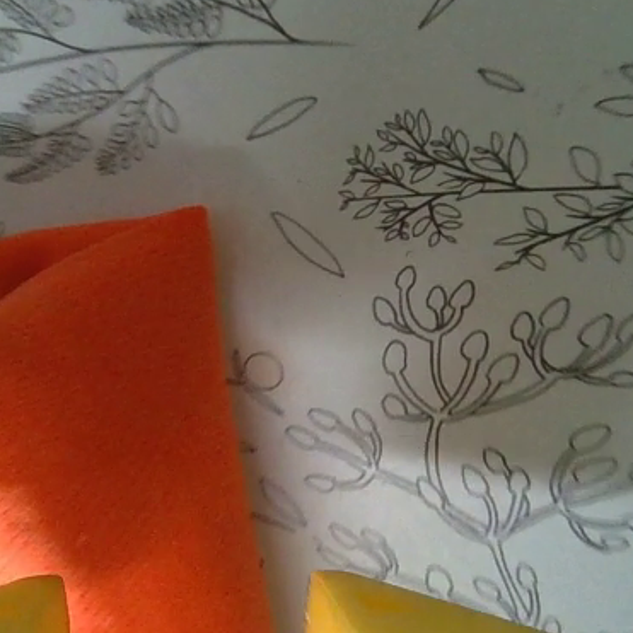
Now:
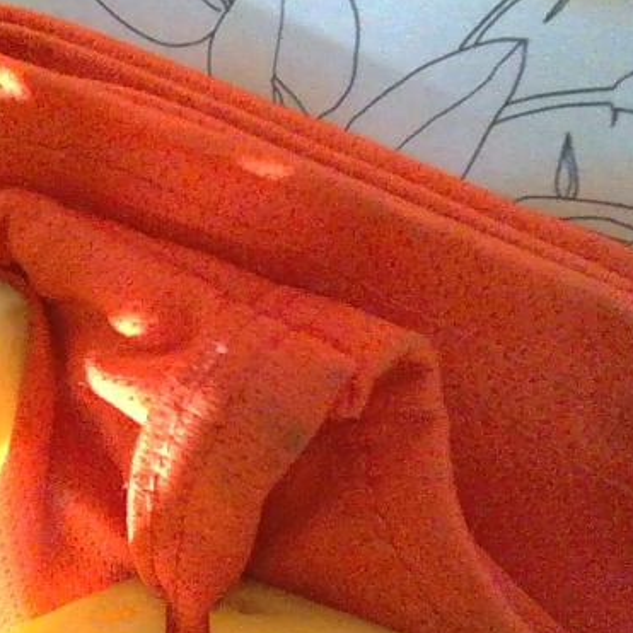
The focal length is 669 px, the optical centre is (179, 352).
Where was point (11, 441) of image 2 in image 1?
out of view
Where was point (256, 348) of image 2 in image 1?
out of view
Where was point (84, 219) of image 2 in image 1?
out of view
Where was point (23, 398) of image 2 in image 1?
out of view
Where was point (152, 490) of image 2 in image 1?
out of view
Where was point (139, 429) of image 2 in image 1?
out of view
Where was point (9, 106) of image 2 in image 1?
out of view
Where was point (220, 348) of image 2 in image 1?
out of view
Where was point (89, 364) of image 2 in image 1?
out of view
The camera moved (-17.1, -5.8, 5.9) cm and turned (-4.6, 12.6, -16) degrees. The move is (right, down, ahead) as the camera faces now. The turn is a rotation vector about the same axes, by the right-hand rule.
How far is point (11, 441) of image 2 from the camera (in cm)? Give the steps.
Match in image 1: out of view, so can't triangulate
Depth: about 7.5 cm
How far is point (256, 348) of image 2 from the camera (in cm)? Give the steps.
Match in image 1: out of view, so can't triangulate
Depth: about 6.2 cm
